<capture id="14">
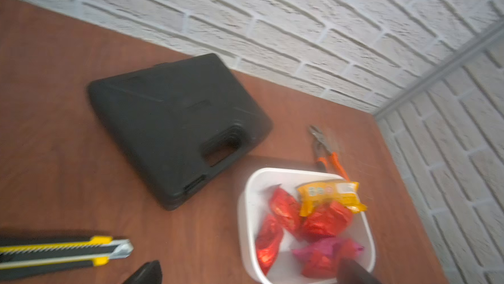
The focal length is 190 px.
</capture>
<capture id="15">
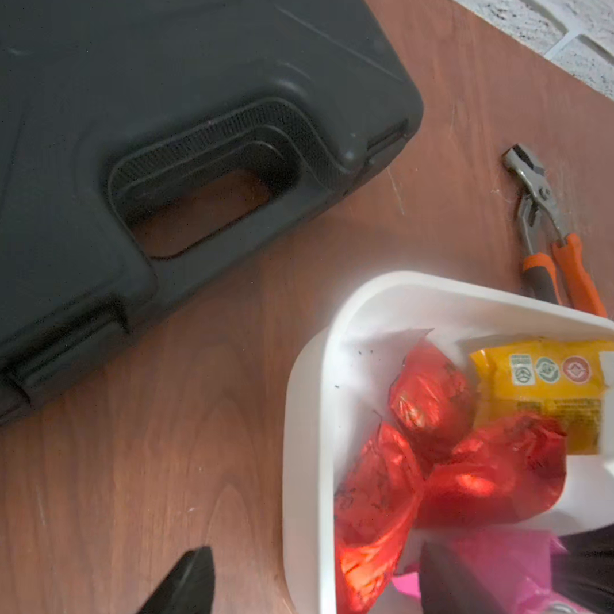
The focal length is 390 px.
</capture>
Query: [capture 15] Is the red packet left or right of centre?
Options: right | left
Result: right
